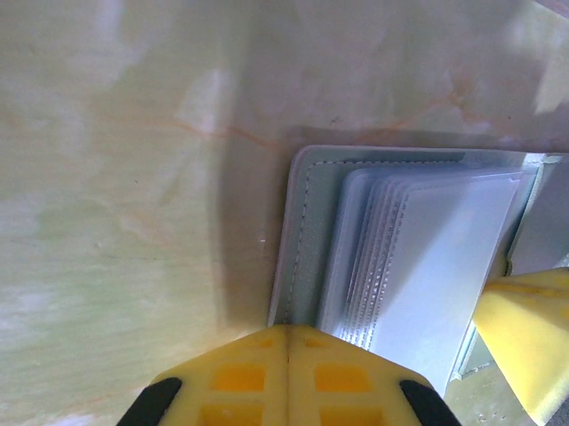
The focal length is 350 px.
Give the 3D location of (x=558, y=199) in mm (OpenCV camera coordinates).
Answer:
(115, -6, 145)

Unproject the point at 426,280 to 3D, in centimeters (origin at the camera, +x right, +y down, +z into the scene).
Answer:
(4.0, 1.9, 9.8)

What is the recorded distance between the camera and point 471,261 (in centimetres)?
10.8

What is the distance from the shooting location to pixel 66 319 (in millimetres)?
66

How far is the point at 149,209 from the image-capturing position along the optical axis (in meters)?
0.067

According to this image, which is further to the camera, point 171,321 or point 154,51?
point 171,321

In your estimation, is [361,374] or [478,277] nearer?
[361,374]

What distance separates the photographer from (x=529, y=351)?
10.9cm

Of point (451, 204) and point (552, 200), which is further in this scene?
point (552, 200)

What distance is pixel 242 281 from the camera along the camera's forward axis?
84 millimetres

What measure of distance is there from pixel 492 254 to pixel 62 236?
120 mm

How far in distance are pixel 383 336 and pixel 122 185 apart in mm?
78

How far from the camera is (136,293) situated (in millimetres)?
71

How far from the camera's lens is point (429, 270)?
0.097m

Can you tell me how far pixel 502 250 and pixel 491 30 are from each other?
3.24 inches

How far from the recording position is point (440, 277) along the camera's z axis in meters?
0.101

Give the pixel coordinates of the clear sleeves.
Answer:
(444, 257)
